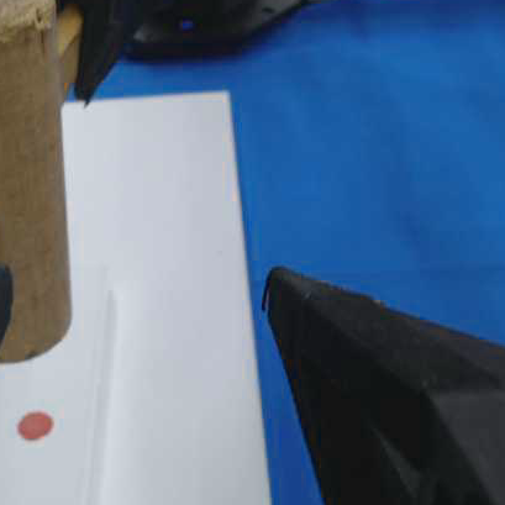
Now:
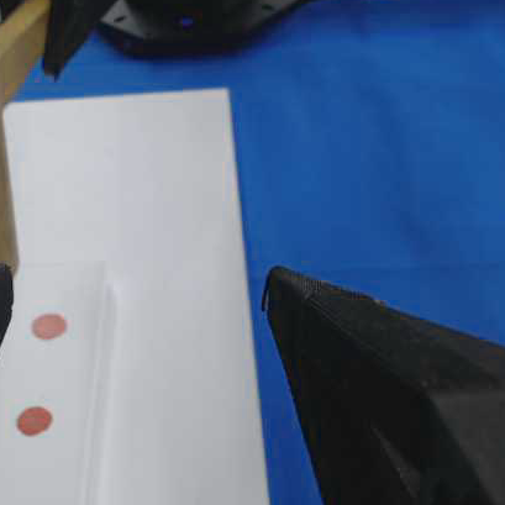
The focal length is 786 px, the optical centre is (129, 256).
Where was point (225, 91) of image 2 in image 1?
[225, 93]
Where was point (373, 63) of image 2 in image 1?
[373, 64]
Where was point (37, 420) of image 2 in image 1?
[38, 425]
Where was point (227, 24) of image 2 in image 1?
[227, 26]
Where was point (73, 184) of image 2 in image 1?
[74, 187]
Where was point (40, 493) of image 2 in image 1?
[42, 494]
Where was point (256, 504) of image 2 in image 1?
[256, 504]
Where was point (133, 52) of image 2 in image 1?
[134, 54]
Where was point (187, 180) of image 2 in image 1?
[187, 182]
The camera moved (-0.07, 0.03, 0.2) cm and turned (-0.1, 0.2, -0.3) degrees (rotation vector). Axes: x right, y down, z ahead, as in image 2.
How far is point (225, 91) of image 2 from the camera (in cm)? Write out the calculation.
Match in image 1: (225, 93)
Lens distortion: small
With the camera's turn undone = (225, 93) rotated by (0.1, -0.2, 0.3) degrees = (223, 92)
Parallax in x = 223 - 225 = -2 px, too small to triangulate
Depth by eye ≈ 59.1 cm
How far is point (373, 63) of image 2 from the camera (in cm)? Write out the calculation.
Match in image 1: (373, 64)
Lens distortion: small
With the camera's turn undone = (373, 64) rotated by (0.1, -0.2, 0.3) degrees = (371, 64)
Parallax in x = 371 - 373 = -2 px, too small to triangulate
Depth by eye ≈ 60.0 cm
